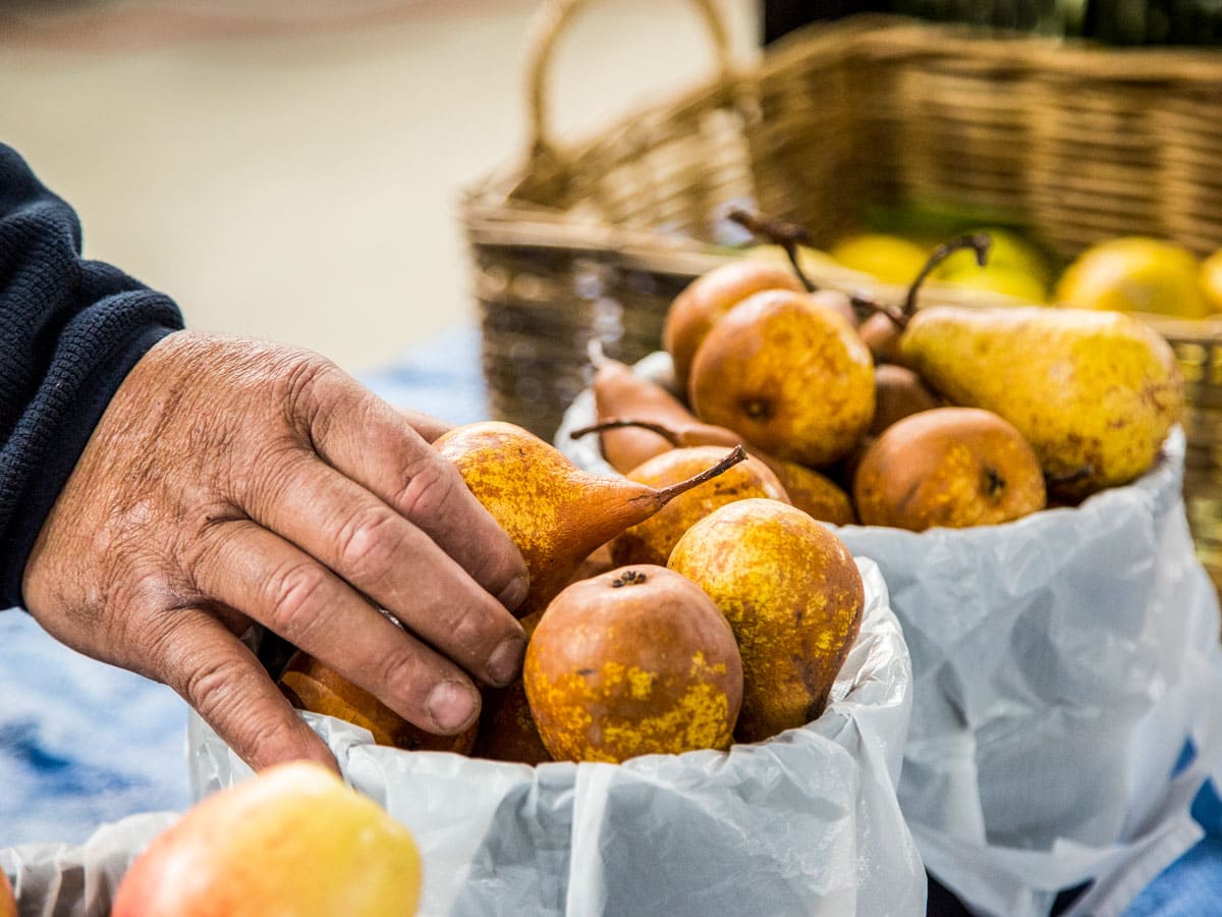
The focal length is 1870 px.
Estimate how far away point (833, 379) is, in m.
0.699
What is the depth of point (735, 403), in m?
0.713
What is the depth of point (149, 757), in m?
0.763
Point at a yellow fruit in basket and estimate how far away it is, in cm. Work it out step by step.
Pixel: (1056, 384)
Edge pixels: (906, 328), (1171, 426)
Span in the image = √((1171 - 906)² + (426 - 328)²) = 283 px
Physical span ≈ 10.9 cm
Distance from the camera = focal length × physical span / span in the image = 1870 × 10.9 / 283 = 72.0 cm
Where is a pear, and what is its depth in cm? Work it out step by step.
Pixel: (552, 499)
Edge pixels: (433, 445), (643, 521)
Span in the image = √((643 - 433)² + (521 - 445)²) = 223 px
Physical span ≈ 6.9 cm
Distance from the camera = focal length × physical span / span in the image = 1870 × 6.9 / 223 = 57.9 cm
